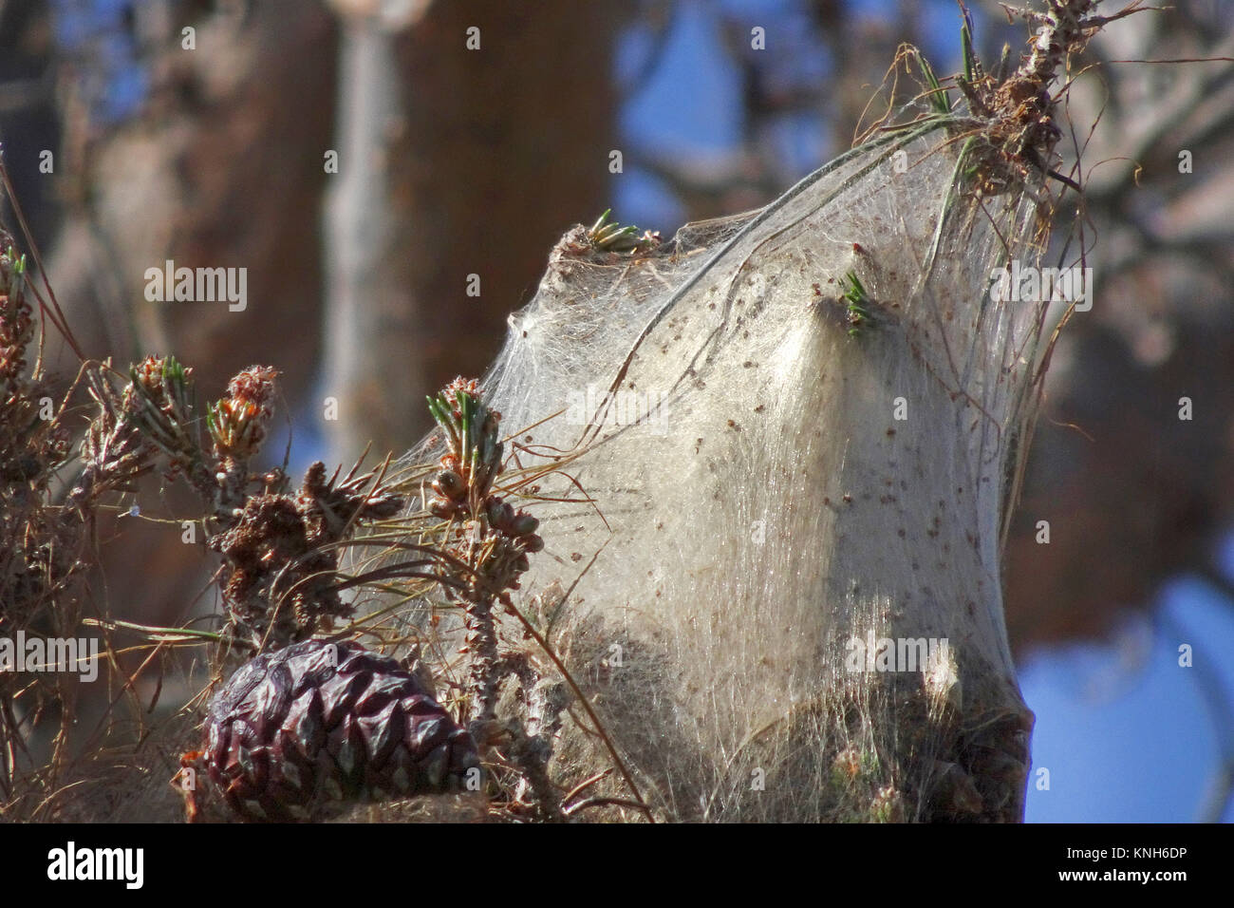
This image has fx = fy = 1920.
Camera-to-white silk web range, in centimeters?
In camera coordinates, the white silk web has a depth of 54.7 centimeters.
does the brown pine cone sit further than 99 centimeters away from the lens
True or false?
False
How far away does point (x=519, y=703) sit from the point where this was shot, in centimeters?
Point (x=519, y=703) lies at roughly 51.0 centimeters from the camera.
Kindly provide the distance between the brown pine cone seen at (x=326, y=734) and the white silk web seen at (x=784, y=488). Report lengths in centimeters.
As the crow flies, the brown pine cone seen at (x=326, y=734) to the white silk web seen at (x=784, y=488) is 15.9 centimeters.
